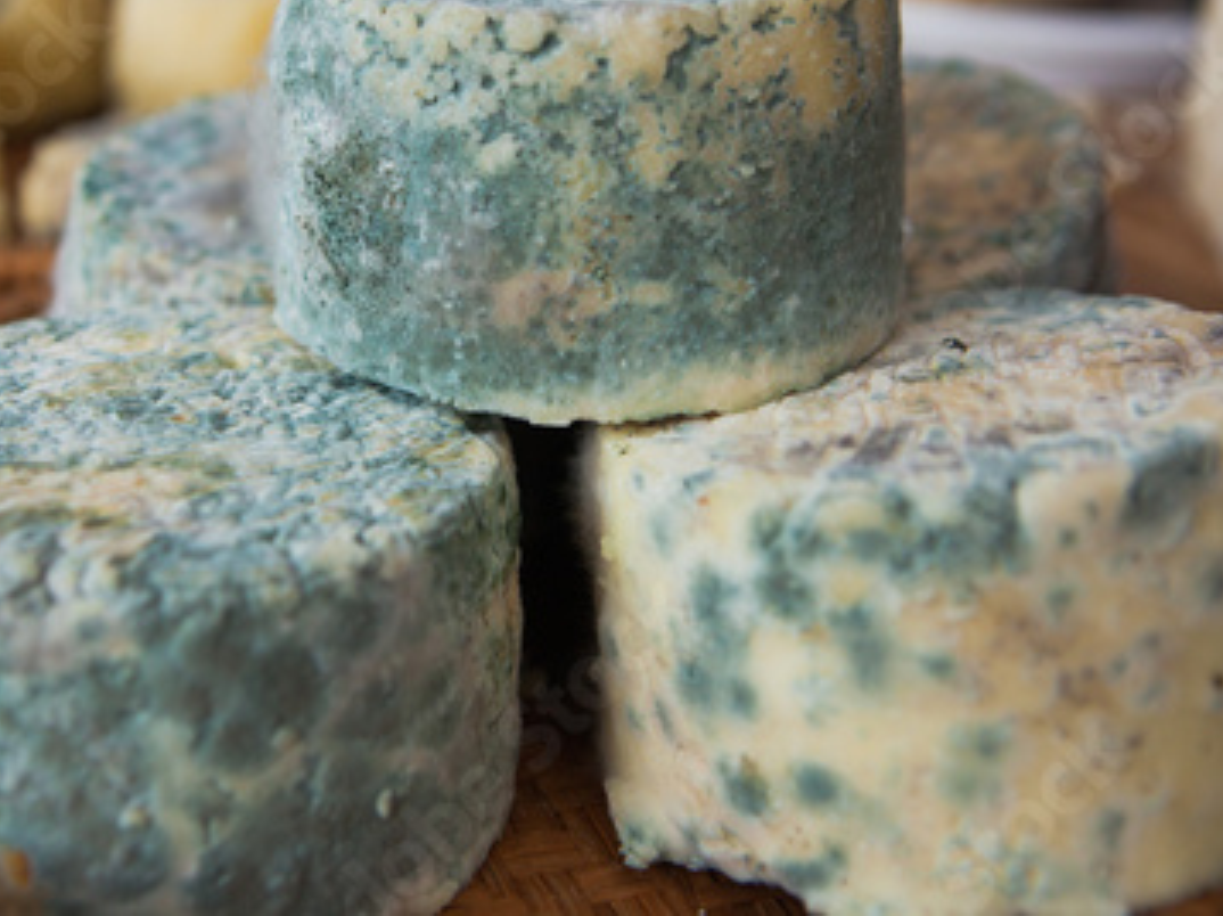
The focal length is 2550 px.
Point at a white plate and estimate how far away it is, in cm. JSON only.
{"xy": [1057, 42], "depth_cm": 87.6}
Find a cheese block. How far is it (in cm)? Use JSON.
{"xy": [592, 148], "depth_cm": 55.8}
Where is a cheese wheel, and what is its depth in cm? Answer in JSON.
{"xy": [175, 623], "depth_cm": 53.3}
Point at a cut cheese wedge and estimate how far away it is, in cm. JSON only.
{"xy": [8, 22], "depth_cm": 93.9}
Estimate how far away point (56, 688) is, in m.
0.535
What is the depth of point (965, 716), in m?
0.544
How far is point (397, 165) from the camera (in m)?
0.568
